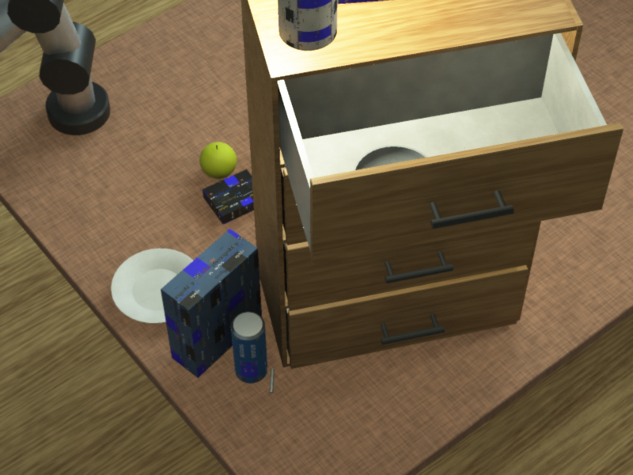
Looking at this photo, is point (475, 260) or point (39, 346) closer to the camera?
point (475, 260)

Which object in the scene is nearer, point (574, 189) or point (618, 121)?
point (574, 189)

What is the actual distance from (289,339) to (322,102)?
0.49m

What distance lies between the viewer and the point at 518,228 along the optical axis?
195.8 centimetres

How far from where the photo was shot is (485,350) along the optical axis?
2150 mm

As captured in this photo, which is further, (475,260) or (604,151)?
(475,260)

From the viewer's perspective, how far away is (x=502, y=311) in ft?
6.99

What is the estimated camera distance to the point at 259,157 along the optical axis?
6.245 ft

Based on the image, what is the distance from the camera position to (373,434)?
205.4cm

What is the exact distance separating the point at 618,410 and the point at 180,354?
118.7 cm

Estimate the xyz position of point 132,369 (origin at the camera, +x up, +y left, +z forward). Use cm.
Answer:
(-29.6, 41.3, 294.3)

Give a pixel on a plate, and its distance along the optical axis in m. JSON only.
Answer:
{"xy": [146, 283], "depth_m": 2.229}

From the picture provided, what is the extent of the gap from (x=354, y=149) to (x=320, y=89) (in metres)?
0.10

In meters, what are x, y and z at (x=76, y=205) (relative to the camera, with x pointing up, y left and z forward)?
(0.057, 0.428, 2.339)

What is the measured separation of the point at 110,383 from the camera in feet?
9.58

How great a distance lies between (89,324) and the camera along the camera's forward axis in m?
3.02

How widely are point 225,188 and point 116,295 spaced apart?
0.28 m

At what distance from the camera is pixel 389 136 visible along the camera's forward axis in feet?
5.79
